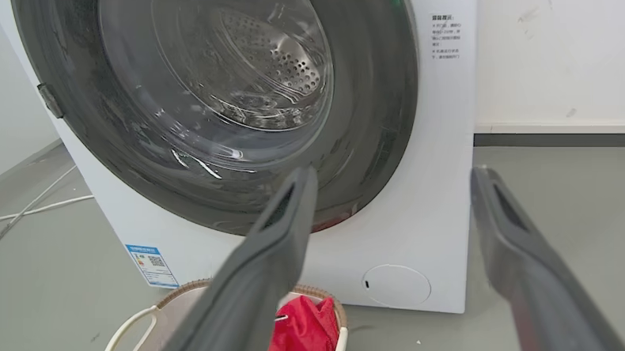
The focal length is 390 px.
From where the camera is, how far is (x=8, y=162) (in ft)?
4.352

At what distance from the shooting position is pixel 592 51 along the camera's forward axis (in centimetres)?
85.1

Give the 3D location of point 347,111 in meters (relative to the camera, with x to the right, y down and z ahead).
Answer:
(0.039, -0.074, 0.438)

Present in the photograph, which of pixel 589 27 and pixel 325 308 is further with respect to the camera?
pixel 589 27

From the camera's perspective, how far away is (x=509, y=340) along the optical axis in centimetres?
61.4

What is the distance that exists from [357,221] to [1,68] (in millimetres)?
1248

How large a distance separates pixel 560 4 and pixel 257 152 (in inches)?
31.49

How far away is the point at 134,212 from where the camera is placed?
0.718 metres

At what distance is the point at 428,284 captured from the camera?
2.031ft

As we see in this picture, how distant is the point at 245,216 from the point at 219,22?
10.26 inches

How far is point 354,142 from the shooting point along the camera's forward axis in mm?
450

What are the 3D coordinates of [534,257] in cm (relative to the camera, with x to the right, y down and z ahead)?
(4.4, 1.7, 7.3)

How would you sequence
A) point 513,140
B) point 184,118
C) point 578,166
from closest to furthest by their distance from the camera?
point 184,118 → point 578,166 → point 513,140

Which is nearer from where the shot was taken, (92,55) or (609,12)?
(92,55)

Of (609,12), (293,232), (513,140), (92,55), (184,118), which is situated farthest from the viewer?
(513,140)

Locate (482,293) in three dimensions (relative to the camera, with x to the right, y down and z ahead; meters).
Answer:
(0.313, 0.222, 0.692)

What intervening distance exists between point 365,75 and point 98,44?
1.170ft

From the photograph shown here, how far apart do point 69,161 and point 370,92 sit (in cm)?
136.7

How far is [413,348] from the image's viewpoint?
0.646 m

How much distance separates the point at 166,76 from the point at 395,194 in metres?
0.362

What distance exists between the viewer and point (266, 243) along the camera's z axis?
8.9 cm

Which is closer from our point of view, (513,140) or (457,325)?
(457,325)

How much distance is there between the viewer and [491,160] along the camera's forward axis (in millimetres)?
1021
